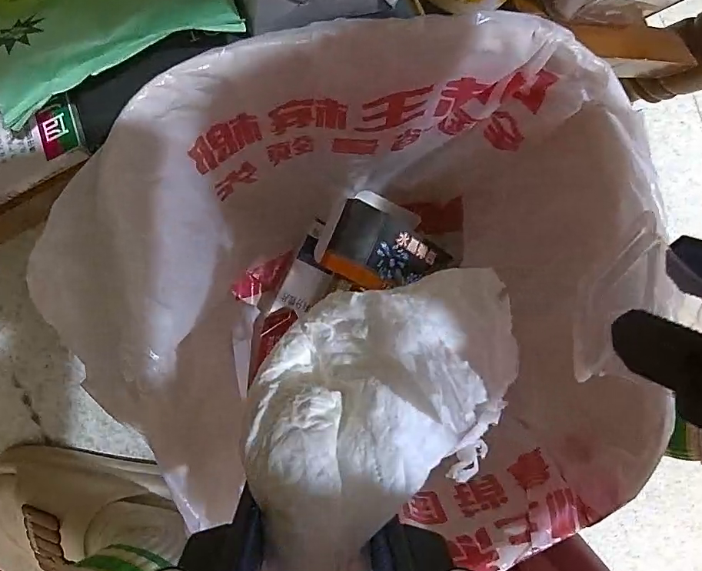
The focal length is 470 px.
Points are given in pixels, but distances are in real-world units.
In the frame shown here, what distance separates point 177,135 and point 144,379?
0.09m

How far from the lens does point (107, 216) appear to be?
5.40 inches

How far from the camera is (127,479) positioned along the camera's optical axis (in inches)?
12.71

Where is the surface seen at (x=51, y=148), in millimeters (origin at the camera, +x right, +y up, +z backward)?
(-119, 62, -159)

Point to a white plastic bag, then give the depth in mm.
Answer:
(359, 111), 202 mm

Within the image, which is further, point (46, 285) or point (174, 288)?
point (174, 288)

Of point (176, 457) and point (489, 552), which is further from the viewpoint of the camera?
point (489, 552)

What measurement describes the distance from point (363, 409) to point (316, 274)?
230mm

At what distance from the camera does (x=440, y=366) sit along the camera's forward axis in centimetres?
11.3

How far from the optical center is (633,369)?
0.335 feet

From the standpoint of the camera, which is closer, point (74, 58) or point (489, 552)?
point (74, 58)

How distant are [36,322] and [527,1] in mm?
423

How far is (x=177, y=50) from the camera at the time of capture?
16.0cm

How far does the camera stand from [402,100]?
0.657ft

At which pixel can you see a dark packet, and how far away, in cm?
(382,242), 31.6 cm

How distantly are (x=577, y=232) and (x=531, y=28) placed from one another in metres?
0.10

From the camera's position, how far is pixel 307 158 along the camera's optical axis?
0.813 feet

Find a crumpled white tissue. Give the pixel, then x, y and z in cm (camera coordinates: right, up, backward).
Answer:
(382,380), at (0.7, -2.2, -10.9)

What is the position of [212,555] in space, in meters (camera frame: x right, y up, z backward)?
(-0.027, -0.052, -0.078)

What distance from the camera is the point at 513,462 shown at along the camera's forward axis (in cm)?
23.0
